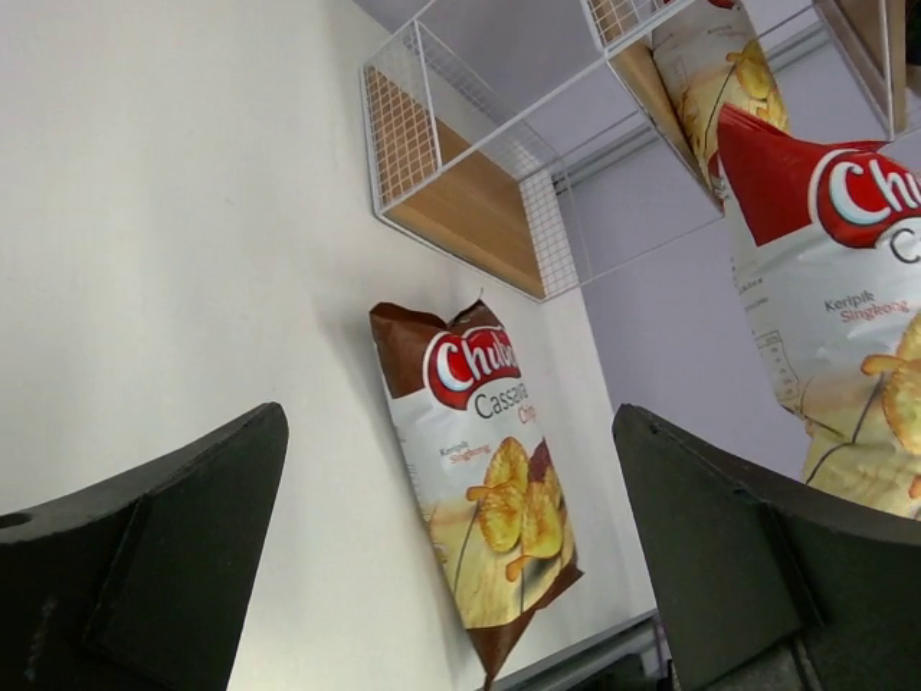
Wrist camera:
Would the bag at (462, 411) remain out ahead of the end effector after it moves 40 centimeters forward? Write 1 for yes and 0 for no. 0
